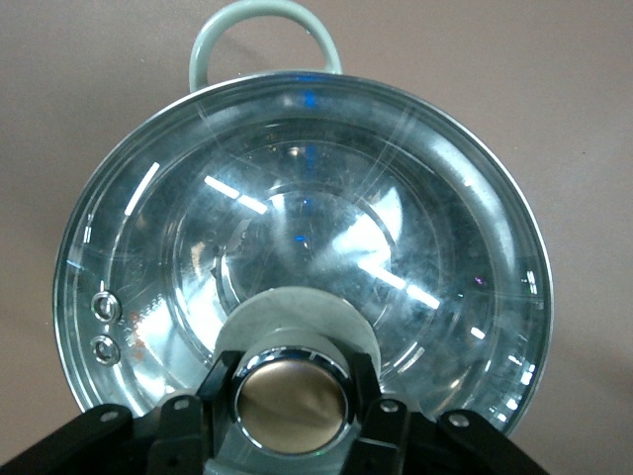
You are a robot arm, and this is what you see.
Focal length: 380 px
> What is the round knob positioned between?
The black gripper fingers
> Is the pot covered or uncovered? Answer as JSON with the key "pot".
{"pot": "covered"}
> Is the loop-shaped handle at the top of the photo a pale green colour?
Yes, the loop-shaped handle is pale green.
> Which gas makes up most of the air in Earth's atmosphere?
Nitrogen
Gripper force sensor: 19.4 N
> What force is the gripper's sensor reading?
19.4 N
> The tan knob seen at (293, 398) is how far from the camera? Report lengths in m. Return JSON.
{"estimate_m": 0.133}
